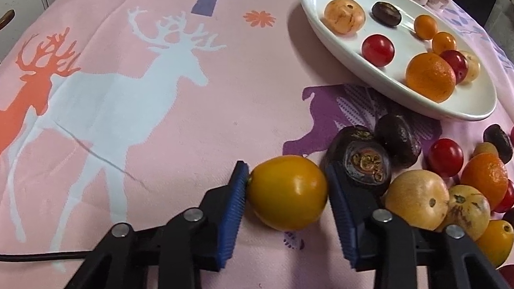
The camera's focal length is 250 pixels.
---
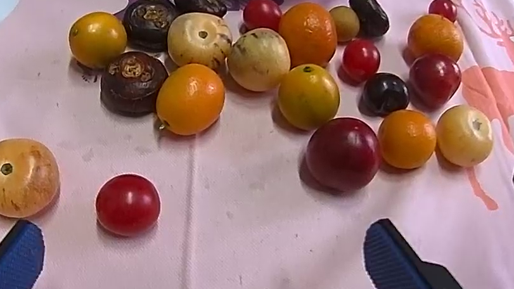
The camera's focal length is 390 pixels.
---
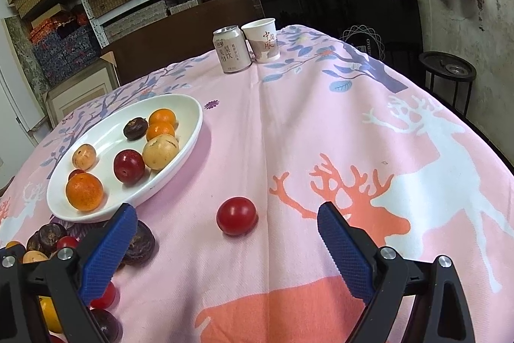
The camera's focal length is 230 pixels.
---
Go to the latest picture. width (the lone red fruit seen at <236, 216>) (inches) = 1.2
